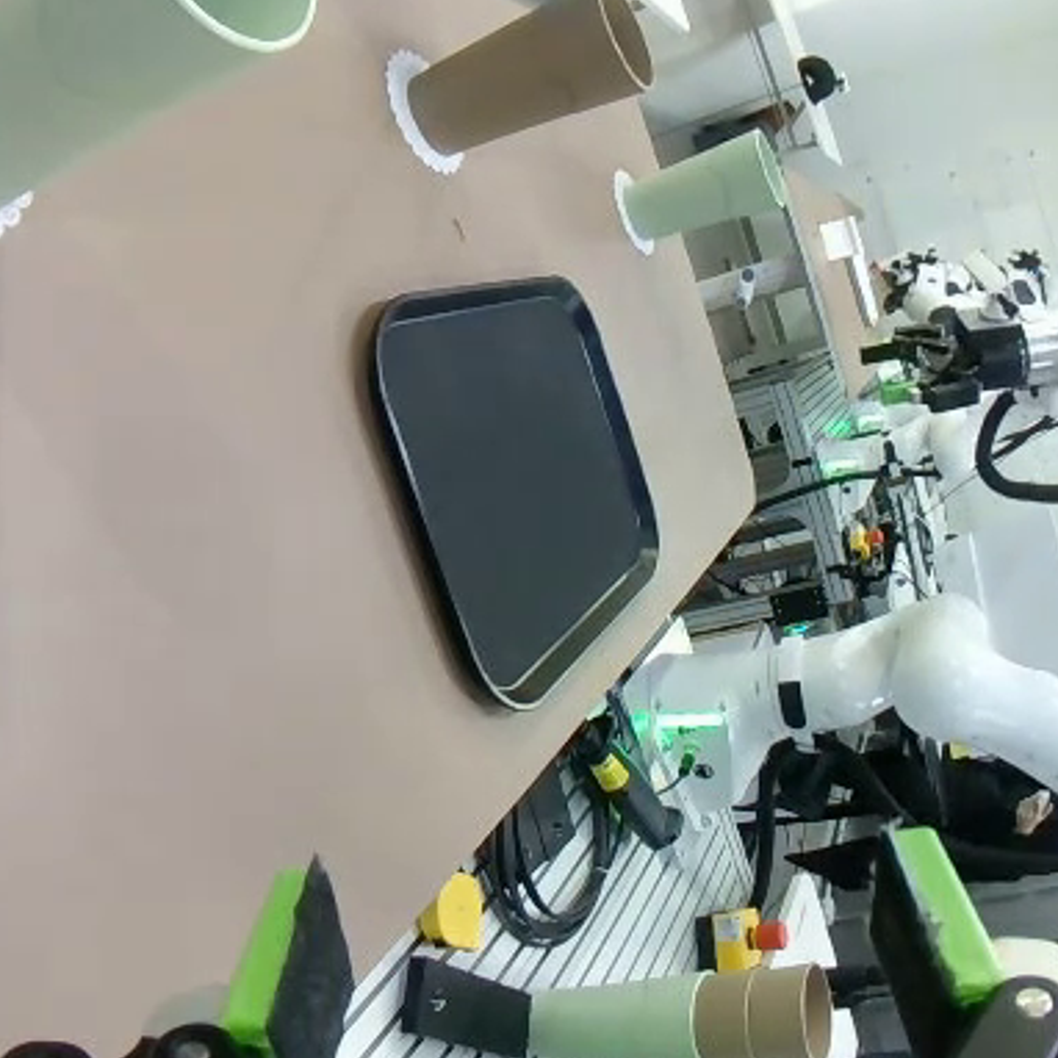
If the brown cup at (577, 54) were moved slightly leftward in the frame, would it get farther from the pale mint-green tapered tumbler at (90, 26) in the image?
No
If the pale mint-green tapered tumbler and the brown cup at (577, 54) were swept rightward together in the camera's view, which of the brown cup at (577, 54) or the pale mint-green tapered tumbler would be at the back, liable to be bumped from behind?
The pale mint-green tapered tumbler
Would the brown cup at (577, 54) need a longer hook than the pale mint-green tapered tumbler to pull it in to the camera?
Yes
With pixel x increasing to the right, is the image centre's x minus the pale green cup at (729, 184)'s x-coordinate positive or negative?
Negative
